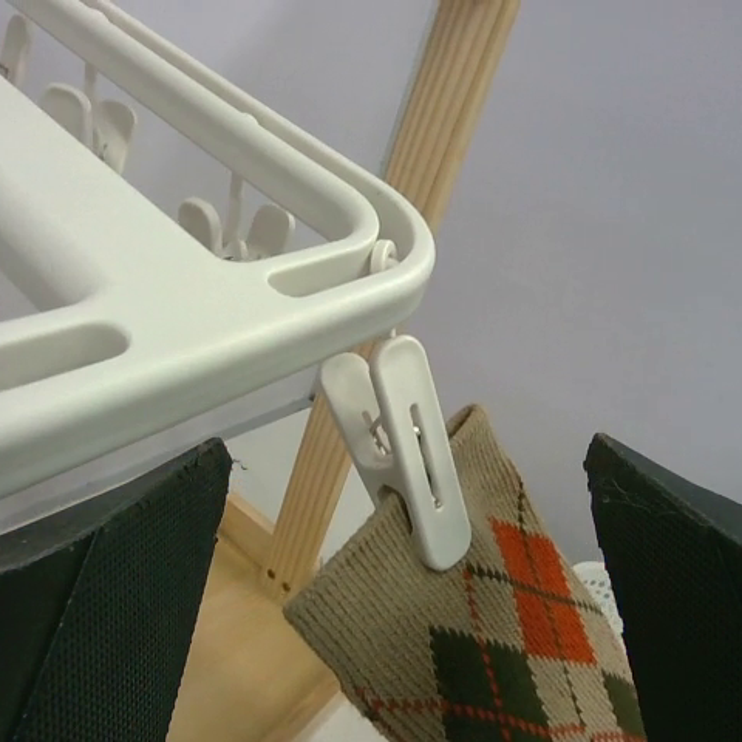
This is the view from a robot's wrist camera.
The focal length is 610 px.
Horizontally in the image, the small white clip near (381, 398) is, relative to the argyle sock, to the left.
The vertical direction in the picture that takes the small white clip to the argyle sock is down.
